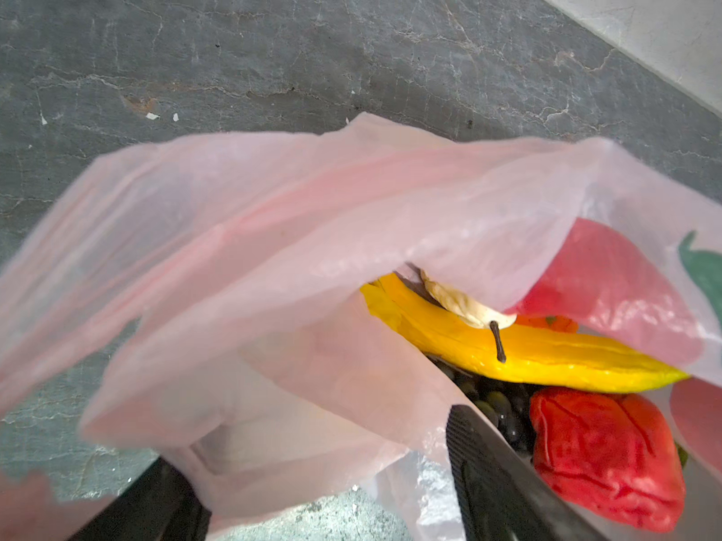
Prompt: Work out which of the spot at pixel (157, 72) and the spot at pixel (169, 499) is closer to the camera.
Response: the spot at pixel (169, 499)

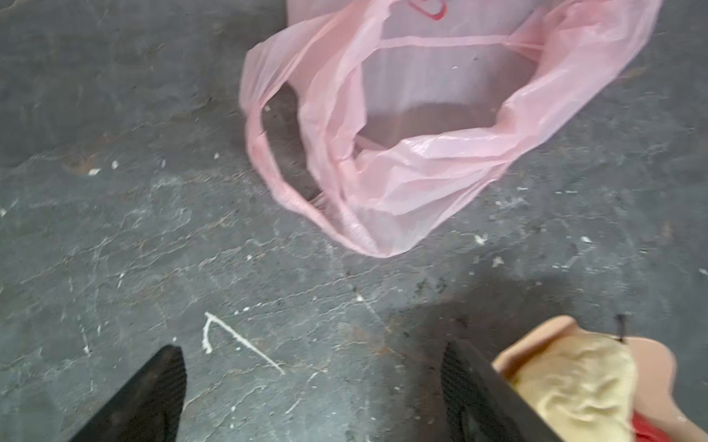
Prompt: Work out which of the spot at pixel (324, 55) and the spot at pixel (643, 283) is closer to the camera.
Response: the spot at pixel (324, 55)

